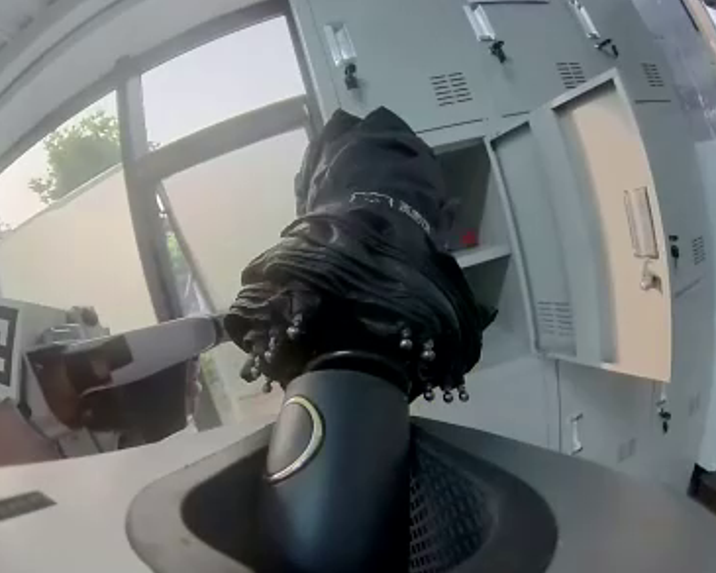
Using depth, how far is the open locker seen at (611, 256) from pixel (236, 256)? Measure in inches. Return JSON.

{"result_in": 56.7}

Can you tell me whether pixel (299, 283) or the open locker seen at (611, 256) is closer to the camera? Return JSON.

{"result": "pixel (299, 283)"}

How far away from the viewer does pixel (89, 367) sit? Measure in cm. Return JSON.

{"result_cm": 15.3}

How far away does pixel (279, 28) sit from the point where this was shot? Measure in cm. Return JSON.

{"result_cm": 119.5}

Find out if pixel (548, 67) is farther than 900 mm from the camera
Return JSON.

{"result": false}

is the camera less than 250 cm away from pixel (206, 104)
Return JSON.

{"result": true}

